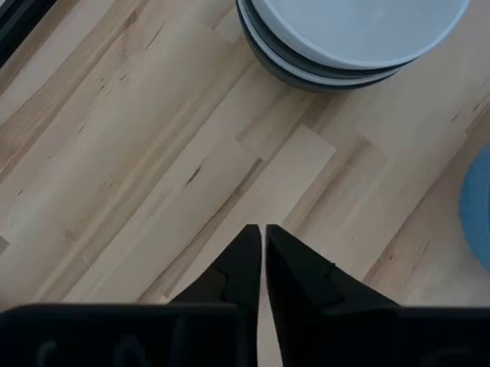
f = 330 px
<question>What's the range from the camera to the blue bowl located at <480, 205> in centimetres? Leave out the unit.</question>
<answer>26.0</answer>
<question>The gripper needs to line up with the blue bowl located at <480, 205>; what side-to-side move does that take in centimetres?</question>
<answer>right 18.3</answer>
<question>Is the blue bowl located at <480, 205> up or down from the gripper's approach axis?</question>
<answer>down</answer>
